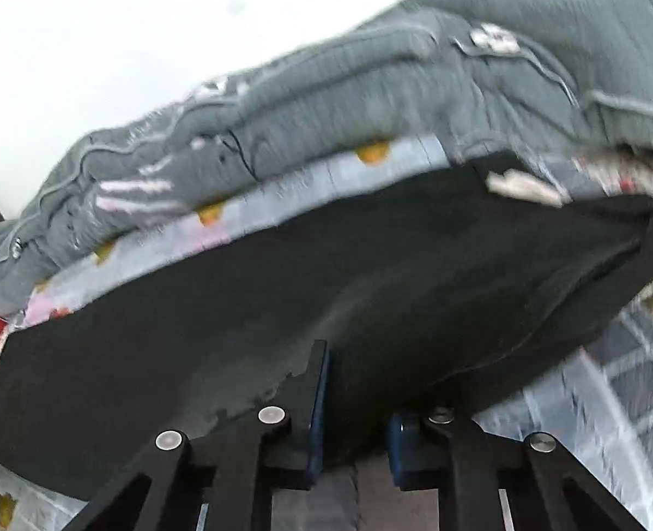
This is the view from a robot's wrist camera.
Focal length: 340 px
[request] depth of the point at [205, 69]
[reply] Measured from the camera, the point at [205, 69] is 610 mm away.
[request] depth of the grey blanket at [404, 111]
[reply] Measured from the camera, the grey blanket at [404, 111] is 371 mm away.
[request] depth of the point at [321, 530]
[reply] Measured from the camera, the point at [321, 530] is 128 mm away.
